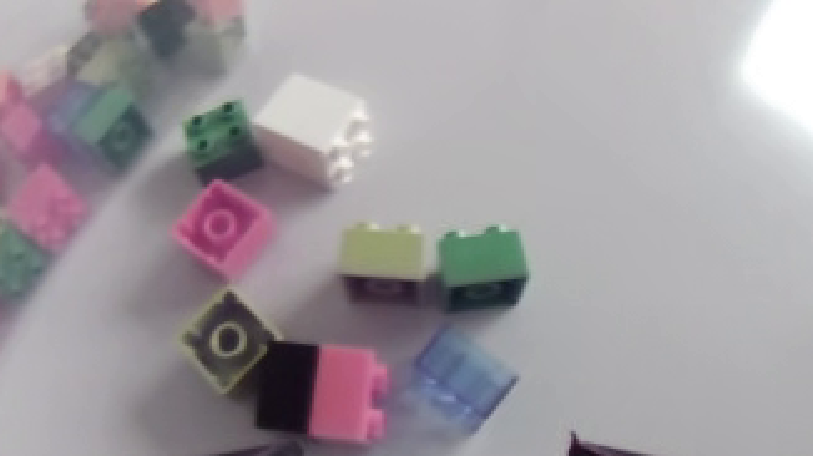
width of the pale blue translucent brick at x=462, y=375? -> 31 mm
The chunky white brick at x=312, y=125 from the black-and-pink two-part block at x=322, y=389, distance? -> 112 mm
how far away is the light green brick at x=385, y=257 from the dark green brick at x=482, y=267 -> 35 mm
